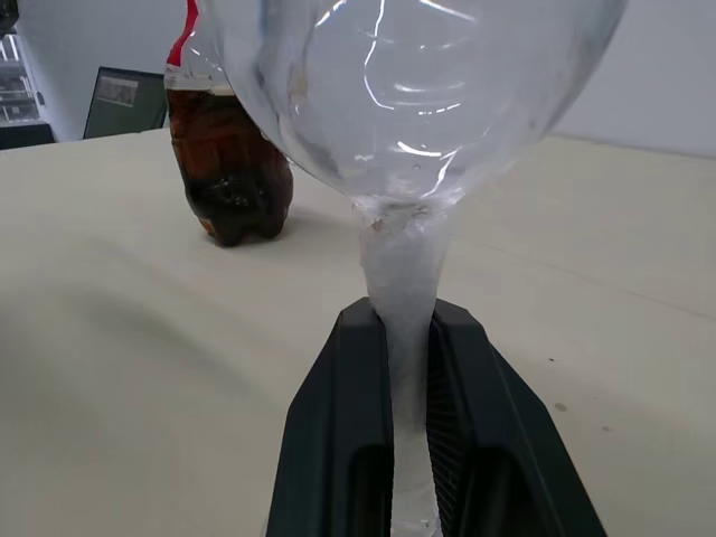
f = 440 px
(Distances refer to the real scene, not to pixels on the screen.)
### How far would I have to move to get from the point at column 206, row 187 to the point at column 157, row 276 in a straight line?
6.1 cm

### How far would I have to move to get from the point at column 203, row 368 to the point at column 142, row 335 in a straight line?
4.3 cm

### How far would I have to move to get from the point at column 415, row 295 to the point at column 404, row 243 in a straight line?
1.0 cm

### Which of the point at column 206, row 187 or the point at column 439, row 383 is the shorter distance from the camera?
the point at column 439, row 383

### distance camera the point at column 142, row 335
20.9 cm

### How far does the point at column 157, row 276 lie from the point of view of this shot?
26.3 cm

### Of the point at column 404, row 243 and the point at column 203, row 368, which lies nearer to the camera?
the point at column 404, row 243

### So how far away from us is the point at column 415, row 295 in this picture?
8.0 cm

